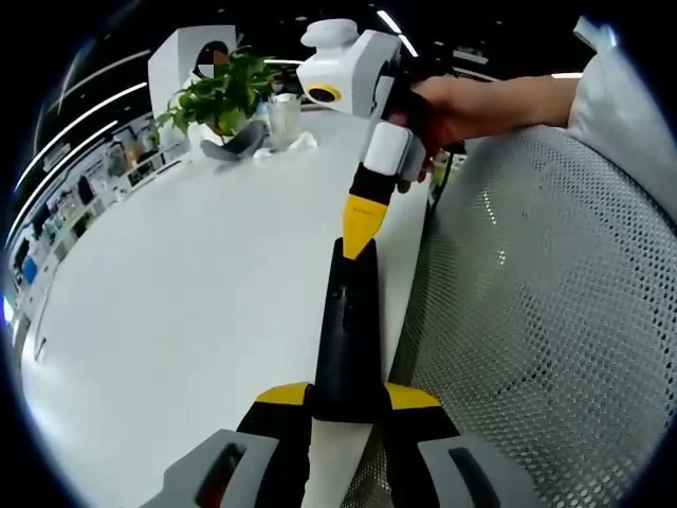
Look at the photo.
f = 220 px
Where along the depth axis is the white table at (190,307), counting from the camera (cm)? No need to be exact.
Along the camera's viewing axis, the white table at (190,307) is 16 cm out.
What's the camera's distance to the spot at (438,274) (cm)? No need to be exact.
The camera sees the spot at (438,274) at a depth of 19 cm.
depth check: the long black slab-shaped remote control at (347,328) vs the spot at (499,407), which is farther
Comparing the spot at (499,407) and the long black slab-shaped remote control at (347,328), the more distant object is the long black slab-shaped remote control at (347,328).
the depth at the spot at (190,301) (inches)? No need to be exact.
The distance from the camera to the spot at (190,301) is 7 in.
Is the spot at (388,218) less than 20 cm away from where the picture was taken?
No
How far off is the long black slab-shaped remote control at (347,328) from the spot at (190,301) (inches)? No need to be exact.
The direct distance between the spot at (190,301) and the long black slab-shaped remote control at (347,328) works out to 6 in.
